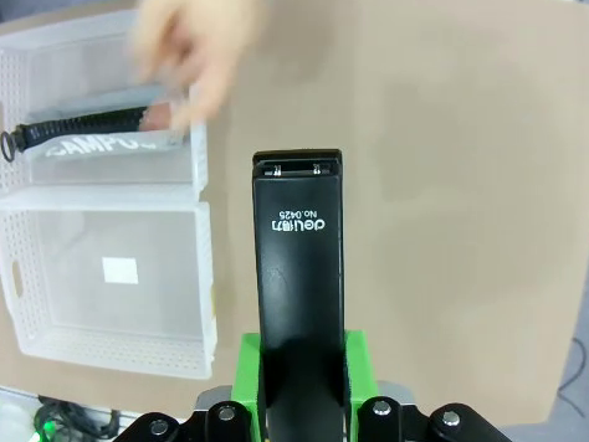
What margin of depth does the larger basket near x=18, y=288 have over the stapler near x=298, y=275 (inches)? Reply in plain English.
16.5 in, approximately.
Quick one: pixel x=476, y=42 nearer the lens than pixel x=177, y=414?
Yes
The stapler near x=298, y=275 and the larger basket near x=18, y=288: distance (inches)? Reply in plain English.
Around 22.7 in, point to point.
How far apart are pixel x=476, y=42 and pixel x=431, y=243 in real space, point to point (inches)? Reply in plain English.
Around 9.7 in, point to point.
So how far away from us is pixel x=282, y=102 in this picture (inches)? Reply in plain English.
About 19.9 in from the camera.
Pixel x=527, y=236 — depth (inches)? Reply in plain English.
Pixel x=527, y=236 sits about 20.2 in away.
